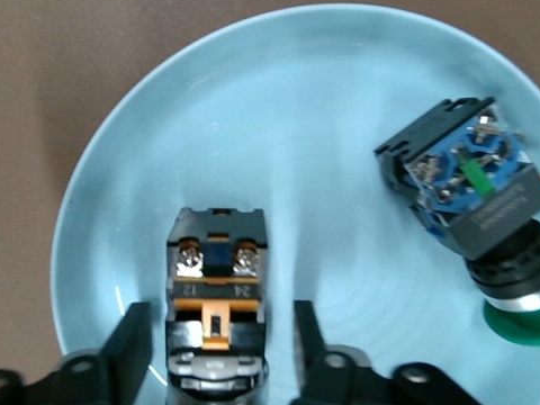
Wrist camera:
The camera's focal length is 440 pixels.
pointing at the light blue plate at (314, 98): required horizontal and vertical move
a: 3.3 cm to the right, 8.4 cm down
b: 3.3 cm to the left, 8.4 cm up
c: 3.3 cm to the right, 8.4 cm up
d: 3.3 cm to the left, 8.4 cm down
c
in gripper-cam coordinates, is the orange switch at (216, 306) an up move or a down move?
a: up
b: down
a
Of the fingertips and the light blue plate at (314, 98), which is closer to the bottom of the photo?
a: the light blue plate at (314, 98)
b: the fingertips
b
